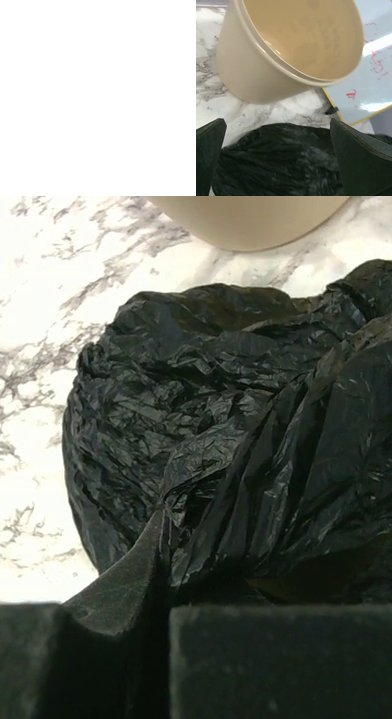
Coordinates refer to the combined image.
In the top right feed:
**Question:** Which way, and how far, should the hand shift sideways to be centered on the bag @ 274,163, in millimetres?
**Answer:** Left 14 millimetres

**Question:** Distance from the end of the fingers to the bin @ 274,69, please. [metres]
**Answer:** 0.105 metres

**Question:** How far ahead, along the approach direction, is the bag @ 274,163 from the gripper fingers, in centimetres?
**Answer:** 3.9 centimetres

